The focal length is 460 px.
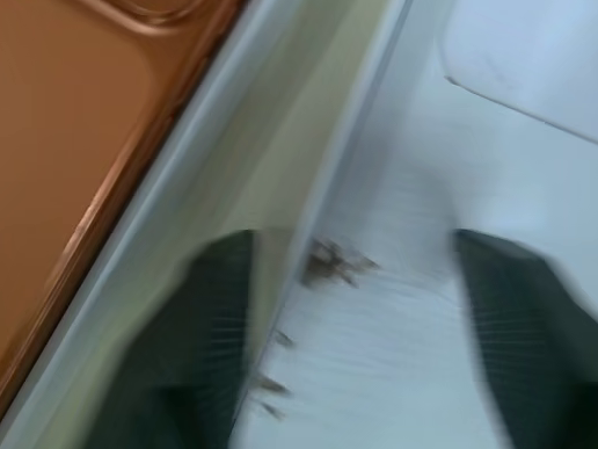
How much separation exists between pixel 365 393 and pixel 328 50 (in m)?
0.081

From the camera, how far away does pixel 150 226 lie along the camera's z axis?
9.1 centimetres

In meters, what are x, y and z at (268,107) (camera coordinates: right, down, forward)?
(-0.007, -0.027, 0.105)

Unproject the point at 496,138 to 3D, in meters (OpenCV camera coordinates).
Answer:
(0.047, -0.020, 0.106)

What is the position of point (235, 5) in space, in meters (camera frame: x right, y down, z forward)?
(-0.012, -0.042, 0.087)

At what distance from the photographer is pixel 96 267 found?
85 millimetres

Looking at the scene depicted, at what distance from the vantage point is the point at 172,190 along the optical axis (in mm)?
93

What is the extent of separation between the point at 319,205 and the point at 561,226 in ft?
0.192

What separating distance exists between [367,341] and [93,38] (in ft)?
0.284

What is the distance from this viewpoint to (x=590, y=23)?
10.6 cm

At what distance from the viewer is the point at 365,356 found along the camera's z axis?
0.356 ft

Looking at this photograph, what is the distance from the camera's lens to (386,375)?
0.109 metres

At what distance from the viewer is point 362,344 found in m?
0.108

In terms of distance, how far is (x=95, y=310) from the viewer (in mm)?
89

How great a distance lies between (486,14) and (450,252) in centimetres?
5.7

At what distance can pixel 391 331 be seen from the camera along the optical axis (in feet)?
0.354

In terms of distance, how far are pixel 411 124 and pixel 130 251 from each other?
0.067 metres

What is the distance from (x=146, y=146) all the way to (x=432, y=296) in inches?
2.80
